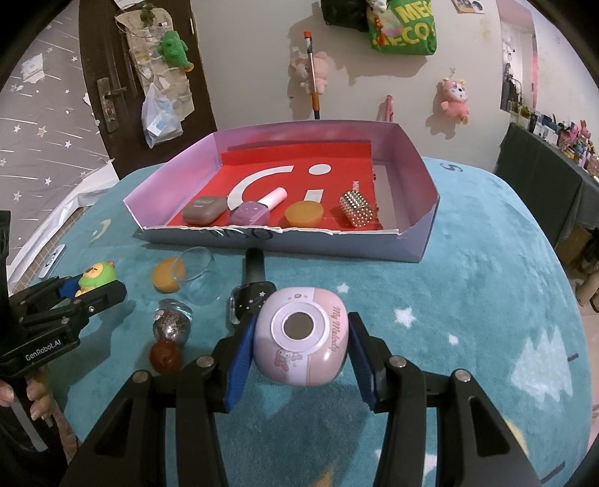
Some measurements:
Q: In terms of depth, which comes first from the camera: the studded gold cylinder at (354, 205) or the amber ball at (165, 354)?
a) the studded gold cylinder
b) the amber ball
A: b
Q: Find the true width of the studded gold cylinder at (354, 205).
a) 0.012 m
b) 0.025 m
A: b
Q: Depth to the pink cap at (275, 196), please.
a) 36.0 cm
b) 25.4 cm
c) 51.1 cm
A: b
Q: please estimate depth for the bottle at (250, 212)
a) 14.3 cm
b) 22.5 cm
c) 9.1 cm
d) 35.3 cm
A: b
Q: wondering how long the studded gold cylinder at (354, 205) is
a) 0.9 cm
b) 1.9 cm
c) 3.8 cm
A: c
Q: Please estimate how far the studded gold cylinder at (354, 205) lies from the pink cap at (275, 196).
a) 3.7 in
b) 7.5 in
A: a
